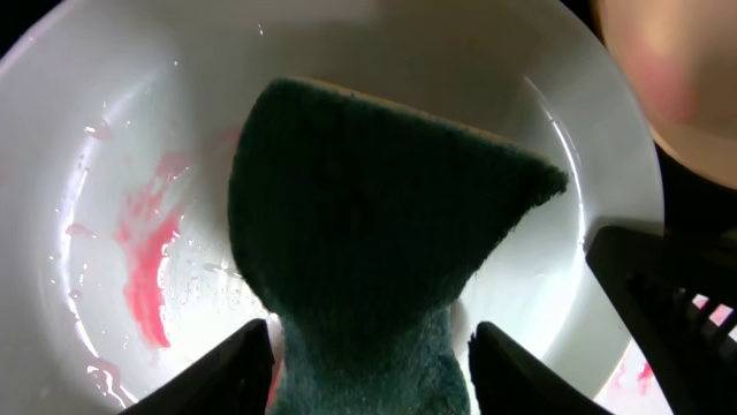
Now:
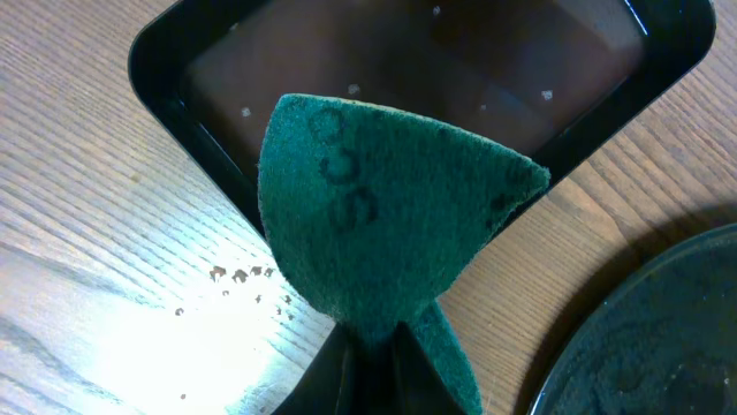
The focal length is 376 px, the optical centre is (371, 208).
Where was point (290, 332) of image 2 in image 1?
out of view
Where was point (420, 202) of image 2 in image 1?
moved
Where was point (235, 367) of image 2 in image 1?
out of view
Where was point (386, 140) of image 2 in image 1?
moved
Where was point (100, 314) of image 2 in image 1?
out of view
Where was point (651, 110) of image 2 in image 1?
out of view
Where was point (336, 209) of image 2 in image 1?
moved
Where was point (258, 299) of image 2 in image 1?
out of view
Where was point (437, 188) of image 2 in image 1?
moved
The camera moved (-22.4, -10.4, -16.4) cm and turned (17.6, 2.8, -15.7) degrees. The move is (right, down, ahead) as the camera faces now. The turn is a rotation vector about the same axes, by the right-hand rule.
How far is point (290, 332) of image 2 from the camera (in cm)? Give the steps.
Same point in image 1: out of view, so can't triangulate
Estimated depth ~ 23.5 cm
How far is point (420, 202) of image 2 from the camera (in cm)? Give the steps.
Same point in image 1: it moved, so can't triangulate
Estimated depth ~ 7.6 cm
